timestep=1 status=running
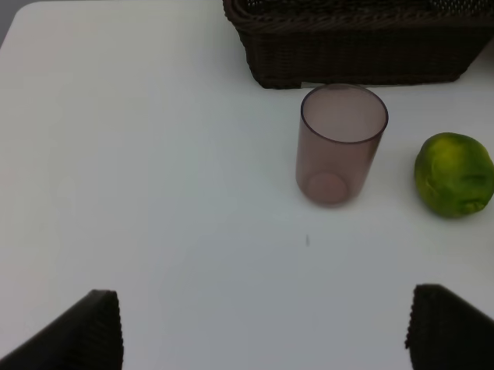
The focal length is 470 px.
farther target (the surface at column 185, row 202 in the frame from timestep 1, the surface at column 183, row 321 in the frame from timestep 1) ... the surface at column 185, row 202 in the frame from timestep 1
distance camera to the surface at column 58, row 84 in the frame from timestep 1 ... 0.536 meters
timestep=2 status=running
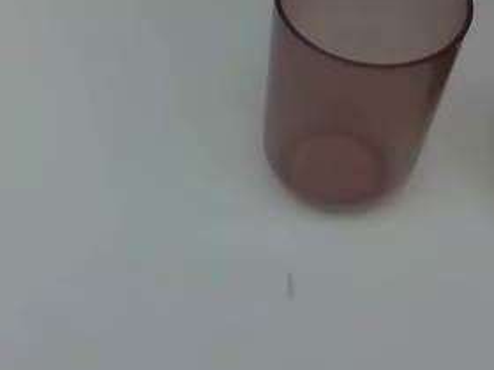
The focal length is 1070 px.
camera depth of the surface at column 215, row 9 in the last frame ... 0.508 meters
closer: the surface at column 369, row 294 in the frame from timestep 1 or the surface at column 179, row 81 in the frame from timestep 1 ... the surface at column 369, row 294 in the frame from timestep 1
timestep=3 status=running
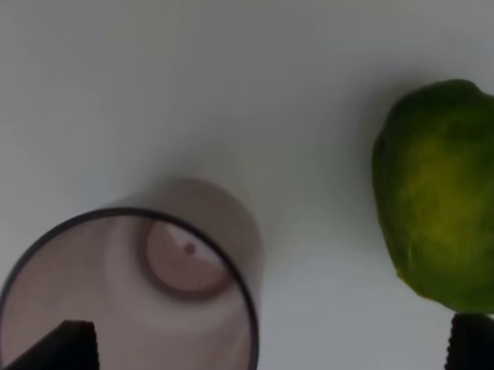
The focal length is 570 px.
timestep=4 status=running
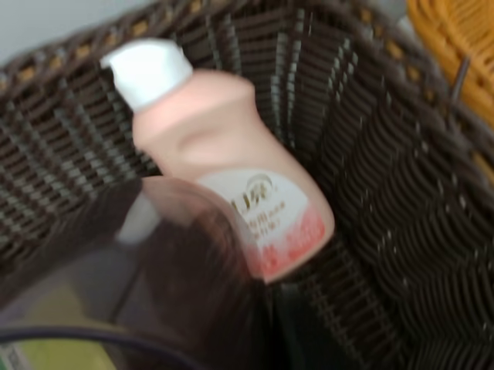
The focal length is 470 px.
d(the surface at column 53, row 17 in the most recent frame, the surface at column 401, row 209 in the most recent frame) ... 0.222 meters
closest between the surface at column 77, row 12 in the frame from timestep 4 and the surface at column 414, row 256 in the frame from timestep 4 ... the surface at column 414, row 256 in the frame from timestep 4
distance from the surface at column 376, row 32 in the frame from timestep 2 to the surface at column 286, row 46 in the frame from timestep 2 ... 0.041 meters
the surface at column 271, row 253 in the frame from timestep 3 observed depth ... 0.232 meters
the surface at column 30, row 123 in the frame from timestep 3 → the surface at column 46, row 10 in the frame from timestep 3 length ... 0.045 meters
